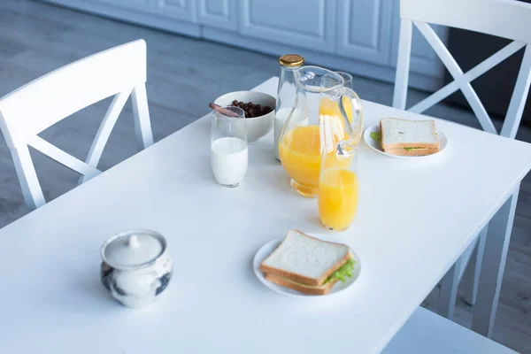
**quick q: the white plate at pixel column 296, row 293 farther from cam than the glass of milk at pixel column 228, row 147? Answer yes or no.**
No

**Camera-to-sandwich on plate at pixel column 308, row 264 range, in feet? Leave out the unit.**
5.5

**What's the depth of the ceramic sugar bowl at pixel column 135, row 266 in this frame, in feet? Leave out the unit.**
5.2

